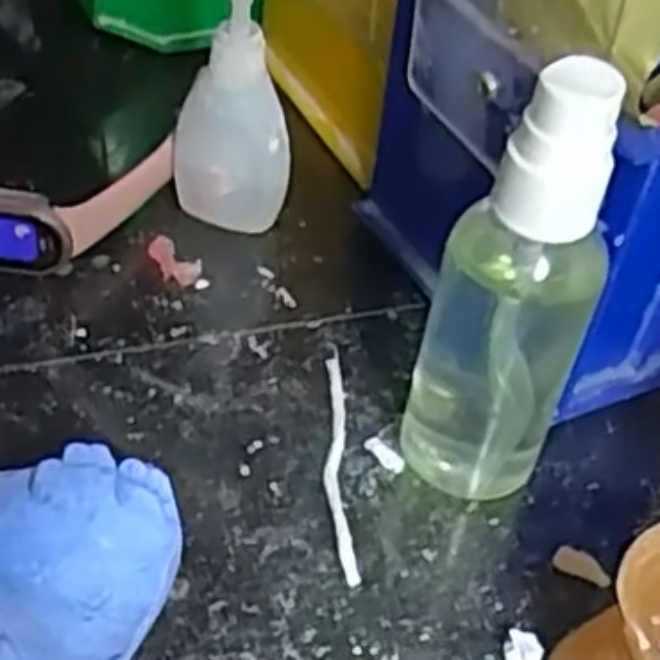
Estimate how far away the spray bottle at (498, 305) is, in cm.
24.0
